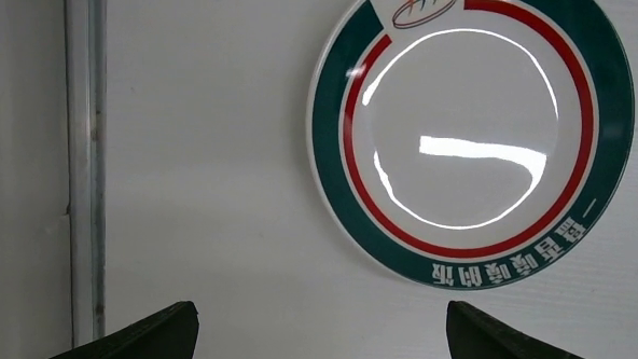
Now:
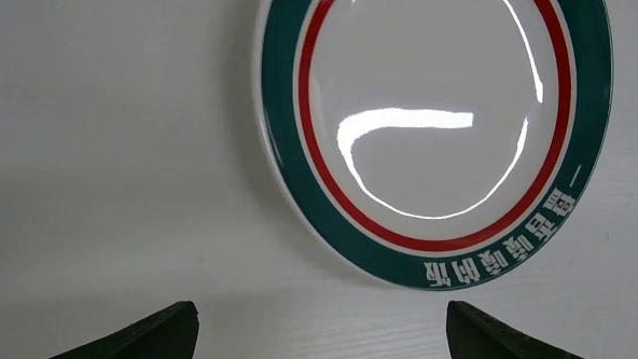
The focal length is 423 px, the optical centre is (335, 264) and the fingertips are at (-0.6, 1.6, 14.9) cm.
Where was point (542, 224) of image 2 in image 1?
[550, 247]
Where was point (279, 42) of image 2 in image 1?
[327, 101]
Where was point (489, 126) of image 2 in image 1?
[508, 158]
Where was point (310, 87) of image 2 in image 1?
[353, 129]
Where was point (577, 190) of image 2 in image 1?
[588, 221]
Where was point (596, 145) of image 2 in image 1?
[611, 184]
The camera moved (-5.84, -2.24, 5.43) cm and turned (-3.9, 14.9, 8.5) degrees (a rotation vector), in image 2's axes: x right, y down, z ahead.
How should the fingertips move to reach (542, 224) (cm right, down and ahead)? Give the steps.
In image 1: (550, 247)
Lens distortion: small
With the camera's turn undone = (550, 247) rotated by (3.9, -14.9, -8.5) degrees = (420, 199)
Parallax in x = 420 - 542 = -122 px
Pixels from centre = 420 - 335 = 85 px
Depth = (focal length * move right - pixels from centre * move ahead) / parallax = (423 * (-5.84) - 85 * 5.43) / (-122) = (-2470.32 - 461.55) / (-122) = -2931.87 / (-122) = 24.0 cm
Right of the camera ~ 11.9 cm
Down from the camera ~ -2.3 cm
Offset = (right, down, depth) - fingertips = (11.9, -2.3, 24.0) - (-0.6, 1.6, 14.9) = (12.5, -3.9, 9.1) cm
Would closing now pinch that exact spot? no
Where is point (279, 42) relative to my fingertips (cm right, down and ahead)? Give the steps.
In image 1: (327, 101)
Lens distortion: small
With the camera's turn undone = (327, 101) rotated by (3.9, -14.9, -8.5) degrees = (183, 70)
Parallax in x = 183 - 279 = -96 px
Pixels from centre = 183 - 335 = -152 px
Depth = (focal length * move right - pixels from centre * move ahead) / parallax = (423 * (-5.84) - (-152) * 5.43) / (-96) = (-2470.32 - (-825.36)) / (-96) = -1644.96 / (-96) = 17.1 cm
Right of the camera = (x - centre x) * depth / focal length = (279 - 335) * 17.1 / 423 = -2.3 cm
Down from the camera = (y - centre y) * depth / focal length = (42 - 264) * 17.1 / 423 = -9.0 cm
Offset = (right, down, depth) - fingertips = (-2.3, -9.0, 17.1) - (-0.6, 1.6, 14.9) = (-1.7, -10.6, 2.2) cm
Would closing now pinch that exact spot? no
